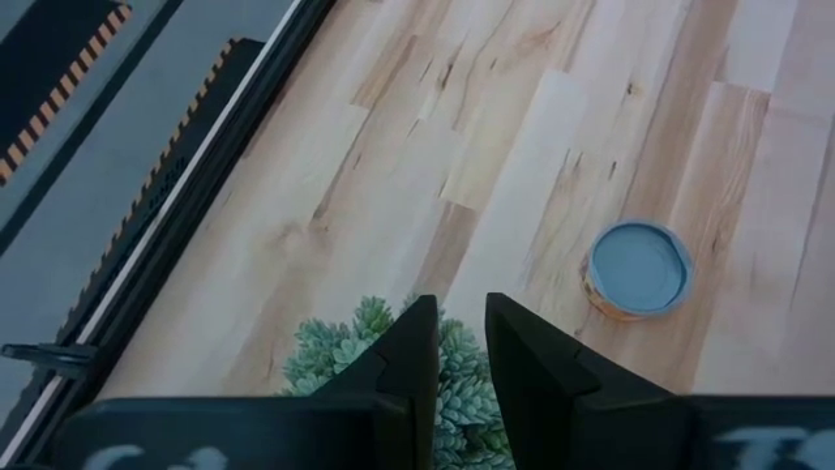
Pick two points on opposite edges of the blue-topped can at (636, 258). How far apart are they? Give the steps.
Real size ≈ 6.7 cm
Edges: (636, 221), (636, 319)
Size in pixels = 319 - 221 = 98 px
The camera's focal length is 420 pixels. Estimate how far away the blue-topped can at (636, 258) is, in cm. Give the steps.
Depth = focal length · real size / size in pixels = 420 · 6.7 / 98 = 28.7 cm
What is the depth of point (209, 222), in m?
0.373
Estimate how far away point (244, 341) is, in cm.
33.3
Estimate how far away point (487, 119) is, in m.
0.368
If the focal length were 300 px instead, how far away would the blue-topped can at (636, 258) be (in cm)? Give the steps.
Depth = focal length · real size / size in pixels = 300 · 6.7 / 98 = 20.5 cm
